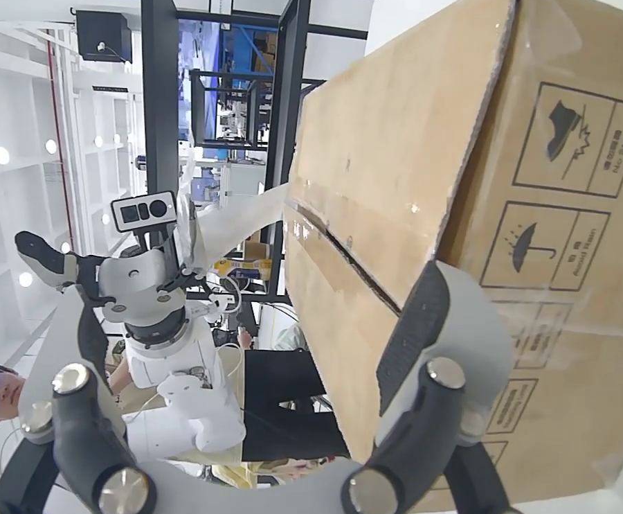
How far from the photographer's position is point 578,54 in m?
0.11

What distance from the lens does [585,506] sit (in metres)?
0.23

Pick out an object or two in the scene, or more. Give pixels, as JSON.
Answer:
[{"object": "clear strip", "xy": [247, 211]}]

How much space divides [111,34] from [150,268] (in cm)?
364.4

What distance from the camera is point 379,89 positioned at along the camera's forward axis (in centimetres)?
18.3

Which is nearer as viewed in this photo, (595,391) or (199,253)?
(595,391)

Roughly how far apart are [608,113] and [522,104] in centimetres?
3.7

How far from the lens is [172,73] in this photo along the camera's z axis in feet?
2.77

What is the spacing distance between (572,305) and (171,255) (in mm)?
255

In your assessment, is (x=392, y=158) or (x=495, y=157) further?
(x=392, y=158)

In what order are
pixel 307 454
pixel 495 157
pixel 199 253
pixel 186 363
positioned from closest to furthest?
pixel 495 157 < pixel 199 253 < pixel 186 363 < pixel 307 454

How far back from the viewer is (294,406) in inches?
35.90

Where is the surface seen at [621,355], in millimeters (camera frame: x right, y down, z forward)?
(149, 47, 170)

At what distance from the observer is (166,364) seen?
36.4 cm

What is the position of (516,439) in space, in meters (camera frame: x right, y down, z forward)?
(0.104, 0.093, 0.180)

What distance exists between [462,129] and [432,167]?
1.9cm

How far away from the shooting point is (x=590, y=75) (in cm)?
11.6

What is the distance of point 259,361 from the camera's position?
912 mm
